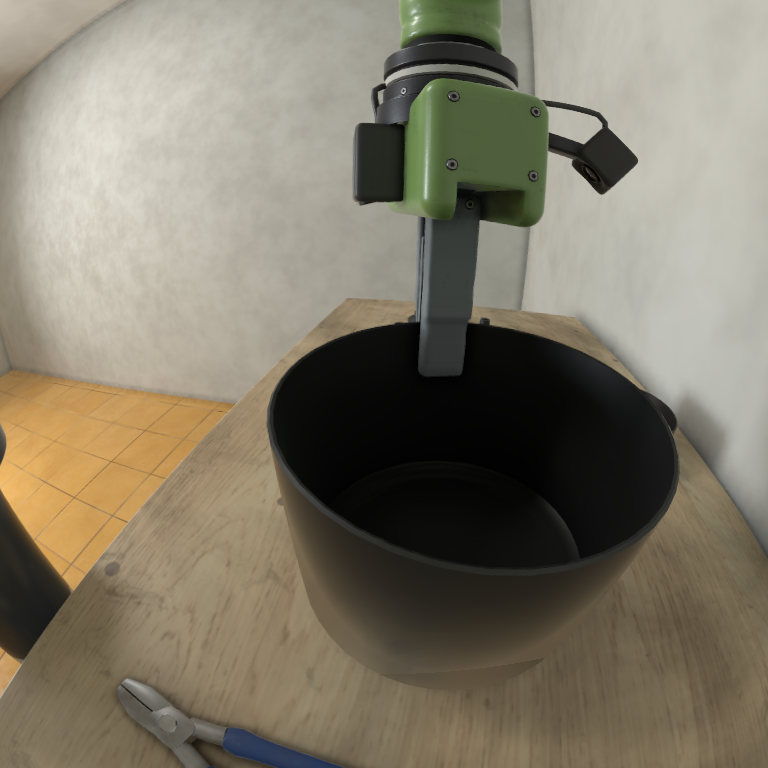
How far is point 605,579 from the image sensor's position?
73 mm

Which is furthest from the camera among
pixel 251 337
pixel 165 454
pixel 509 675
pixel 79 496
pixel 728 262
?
pixel 251 337

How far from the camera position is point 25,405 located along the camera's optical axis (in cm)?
190.5

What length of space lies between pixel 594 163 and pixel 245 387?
2.061m

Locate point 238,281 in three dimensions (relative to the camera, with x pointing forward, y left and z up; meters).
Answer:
(1.709, 0.730, 0.515)

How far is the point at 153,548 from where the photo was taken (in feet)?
0.773

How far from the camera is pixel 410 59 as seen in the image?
0.109 meters

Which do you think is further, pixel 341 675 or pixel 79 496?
pixel 79 496

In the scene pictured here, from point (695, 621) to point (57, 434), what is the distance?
8.842 ft

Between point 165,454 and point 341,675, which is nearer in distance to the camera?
point 341,675

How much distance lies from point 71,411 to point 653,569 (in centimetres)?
288.0

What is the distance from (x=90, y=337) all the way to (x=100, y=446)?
997mm

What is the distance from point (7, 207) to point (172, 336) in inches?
90.59

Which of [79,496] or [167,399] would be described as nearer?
[79,496]

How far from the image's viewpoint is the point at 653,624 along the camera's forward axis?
0.172 meters

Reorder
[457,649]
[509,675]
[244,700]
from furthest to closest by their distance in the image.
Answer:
1. [244,700]
2. [509,675]
3. [457,649]

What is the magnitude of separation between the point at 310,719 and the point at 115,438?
2.119m

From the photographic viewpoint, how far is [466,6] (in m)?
0.095

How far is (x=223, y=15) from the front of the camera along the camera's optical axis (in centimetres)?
105.2

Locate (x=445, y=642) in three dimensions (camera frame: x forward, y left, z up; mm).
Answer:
(83, -17, -71)

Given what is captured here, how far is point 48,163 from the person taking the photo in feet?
4.898

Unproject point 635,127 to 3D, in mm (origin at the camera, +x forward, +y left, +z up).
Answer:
(453, -465, 475)

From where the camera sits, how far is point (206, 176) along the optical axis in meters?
1.479
